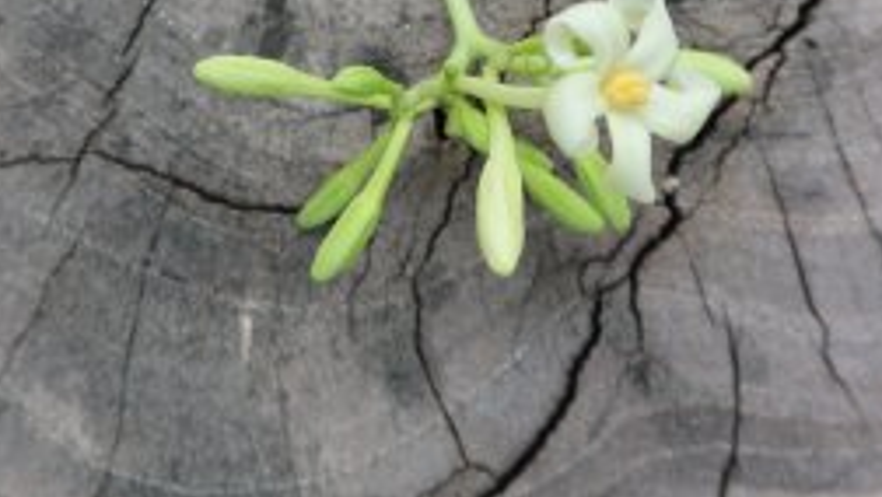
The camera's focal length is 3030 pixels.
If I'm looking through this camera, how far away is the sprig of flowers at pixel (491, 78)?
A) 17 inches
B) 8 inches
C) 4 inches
A) 17 inches

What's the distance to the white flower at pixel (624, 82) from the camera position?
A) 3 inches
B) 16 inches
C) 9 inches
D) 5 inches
B) 16 inches

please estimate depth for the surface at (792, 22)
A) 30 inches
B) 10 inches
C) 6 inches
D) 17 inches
D) 17 inches

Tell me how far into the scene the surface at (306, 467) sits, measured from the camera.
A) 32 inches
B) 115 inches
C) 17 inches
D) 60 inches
C) 17 inches

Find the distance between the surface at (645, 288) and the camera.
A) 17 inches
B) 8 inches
A) 17 inches

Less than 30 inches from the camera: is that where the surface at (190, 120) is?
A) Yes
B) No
A) Yes

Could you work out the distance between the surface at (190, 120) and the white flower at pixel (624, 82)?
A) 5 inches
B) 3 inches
B) 3 inches

